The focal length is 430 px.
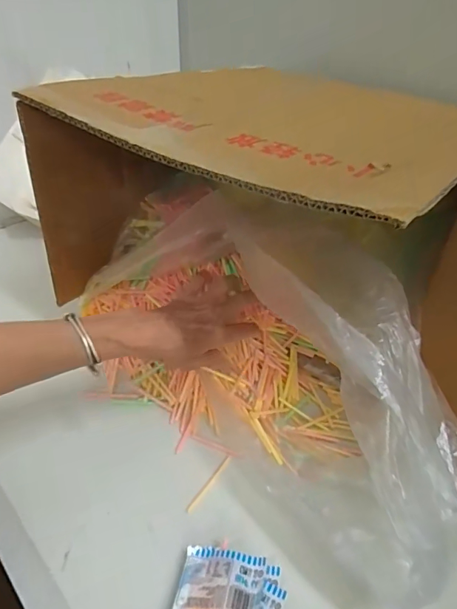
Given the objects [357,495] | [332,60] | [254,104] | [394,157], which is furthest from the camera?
[332,60]

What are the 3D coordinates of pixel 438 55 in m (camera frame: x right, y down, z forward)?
(0.270, -0.320, 0.555)

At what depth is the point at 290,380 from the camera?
49.3 centimetres

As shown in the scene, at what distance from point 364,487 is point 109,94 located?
431mm

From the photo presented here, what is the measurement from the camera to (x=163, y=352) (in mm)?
392

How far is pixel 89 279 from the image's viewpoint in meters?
0.55

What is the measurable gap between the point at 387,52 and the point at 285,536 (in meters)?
0.57

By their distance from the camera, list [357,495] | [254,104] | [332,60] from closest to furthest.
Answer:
[357,495] < [254,104] < [332,60]

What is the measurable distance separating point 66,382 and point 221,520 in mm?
227

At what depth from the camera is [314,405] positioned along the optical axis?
48.1 centimetres

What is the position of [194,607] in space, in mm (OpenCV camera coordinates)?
(-25, 221, 315)

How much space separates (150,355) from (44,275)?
41.2 centimetres

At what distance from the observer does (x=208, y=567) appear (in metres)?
0.34

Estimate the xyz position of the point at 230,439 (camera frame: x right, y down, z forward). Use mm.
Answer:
(2, 138, 441)

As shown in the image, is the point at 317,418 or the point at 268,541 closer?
the point at 268,541

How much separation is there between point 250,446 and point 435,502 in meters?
0.20

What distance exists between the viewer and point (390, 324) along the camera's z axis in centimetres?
27.7

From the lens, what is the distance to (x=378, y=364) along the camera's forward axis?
0.26m

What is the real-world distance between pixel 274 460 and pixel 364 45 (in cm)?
50.3

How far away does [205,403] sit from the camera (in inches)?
18.48

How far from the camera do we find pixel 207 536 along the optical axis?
0.37m

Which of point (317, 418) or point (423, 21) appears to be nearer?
point (317, 418)

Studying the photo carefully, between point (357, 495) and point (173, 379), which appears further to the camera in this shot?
point (173, 379)
